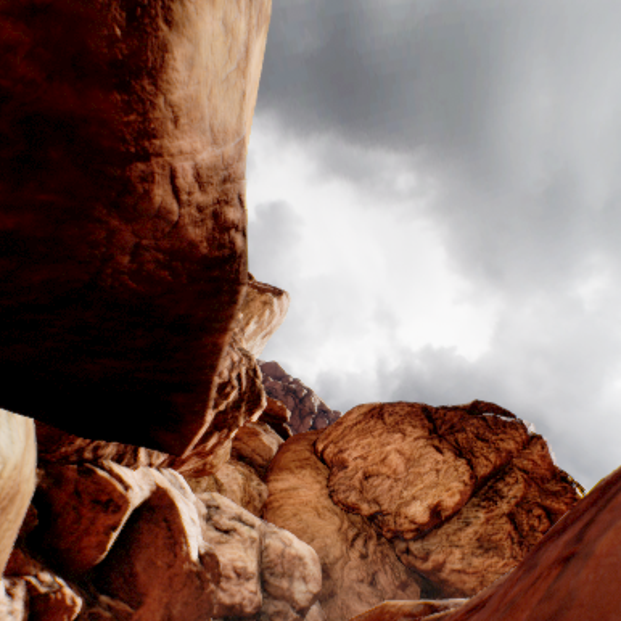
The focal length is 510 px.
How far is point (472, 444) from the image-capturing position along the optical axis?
36.3 m

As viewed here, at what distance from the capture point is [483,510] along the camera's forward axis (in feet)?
109

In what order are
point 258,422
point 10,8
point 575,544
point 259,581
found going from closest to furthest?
1. point 10,8
2. point 575,544
3. point 259,581
4. point 258,422

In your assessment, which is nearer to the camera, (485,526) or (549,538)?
(549,538)

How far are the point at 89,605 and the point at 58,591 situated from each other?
4.91ft

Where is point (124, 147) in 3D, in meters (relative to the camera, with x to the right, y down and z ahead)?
(-0.49, -0.43, 1.51)

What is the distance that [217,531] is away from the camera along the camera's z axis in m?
30.1

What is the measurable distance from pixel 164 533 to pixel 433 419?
86.4 feet

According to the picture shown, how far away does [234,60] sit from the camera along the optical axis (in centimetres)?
187

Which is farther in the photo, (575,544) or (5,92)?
(575,544)

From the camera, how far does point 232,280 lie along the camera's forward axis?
2.31m

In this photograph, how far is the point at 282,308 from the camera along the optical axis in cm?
4576

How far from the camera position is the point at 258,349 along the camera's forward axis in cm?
4875

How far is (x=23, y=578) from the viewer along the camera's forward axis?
50.0 ft

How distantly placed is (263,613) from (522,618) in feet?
99.6

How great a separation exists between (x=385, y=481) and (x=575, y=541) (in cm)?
3482

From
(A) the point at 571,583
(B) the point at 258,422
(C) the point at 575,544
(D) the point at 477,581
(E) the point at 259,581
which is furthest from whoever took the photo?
(B) the point at 258,422

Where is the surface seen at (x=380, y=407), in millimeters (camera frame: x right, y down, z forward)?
(6146, 8530, 42900)

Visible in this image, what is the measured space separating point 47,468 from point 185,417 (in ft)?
54.3

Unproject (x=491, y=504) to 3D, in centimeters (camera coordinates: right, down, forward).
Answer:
(1258, 1352, 3329)

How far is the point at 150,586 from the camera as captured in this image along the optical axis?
58.3 ft

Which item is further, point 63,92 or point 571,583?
point 571,583

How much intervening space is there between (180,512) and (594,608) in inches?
753
